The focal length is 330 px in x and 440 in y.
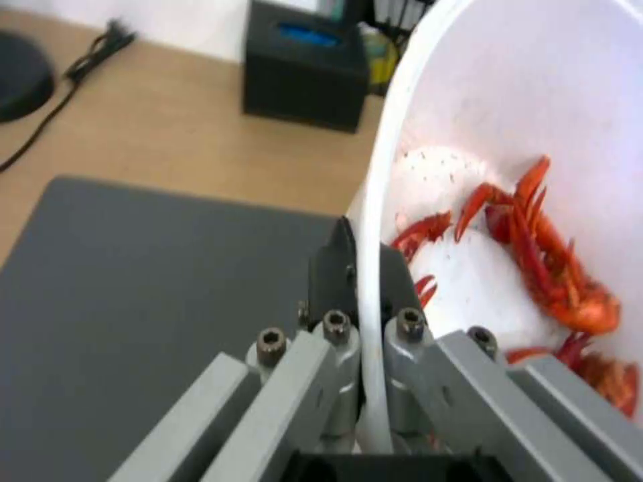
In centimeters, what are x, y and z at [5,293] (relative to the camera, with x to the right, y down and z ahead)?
(-32.7, 4.0, 33.1)

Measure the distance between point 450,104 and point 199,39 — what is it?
0.545 meters

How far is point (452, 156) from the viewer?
22.7cm

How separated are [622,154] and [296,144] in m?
0.425

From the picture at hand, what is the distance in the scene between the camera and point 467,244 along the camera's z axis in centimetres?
23.0

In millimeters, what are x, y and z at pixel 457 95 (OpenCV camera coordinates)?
(84, -68, 199)

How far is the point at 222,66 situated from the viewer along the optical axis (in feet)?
2.023

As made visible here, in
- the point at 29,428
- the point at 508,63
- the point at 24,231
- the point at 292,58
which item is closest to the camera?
the point at 508,63

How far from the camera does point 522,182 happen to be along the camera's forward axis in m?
0.234

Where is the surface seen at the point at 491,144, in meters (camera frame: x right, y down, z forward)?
(0.120, -0.052, 0.227)

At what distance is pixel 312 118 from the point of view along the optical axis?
0.555 m

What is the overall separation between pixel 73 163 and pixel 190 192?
0.156m

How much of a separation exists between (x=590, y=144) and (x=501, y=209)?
6.1 centimetres

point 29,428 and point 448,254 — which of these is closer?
point 448,254

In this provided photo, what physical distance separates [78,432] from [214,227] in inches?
8.45

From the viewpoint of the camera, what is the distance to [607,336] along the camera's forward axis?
21.4 centimetres

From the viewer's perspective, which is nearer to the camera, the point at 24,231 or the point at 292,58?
the point at 24,231

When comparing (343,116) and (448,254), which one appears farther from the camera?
(343,116)

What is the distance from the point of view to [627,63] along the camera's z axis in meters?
0.184

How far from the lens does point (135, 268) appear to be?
375 mm

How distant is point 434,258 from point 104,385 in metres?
0.315

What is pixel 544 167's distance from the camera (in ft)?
0.748

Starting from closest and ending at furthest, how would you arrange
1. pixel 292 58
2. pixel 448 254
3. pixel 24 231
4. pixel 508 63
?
1. pixel 508 63
2. pixel 448 254
3. pixel 24 231
4. pixel 292 58
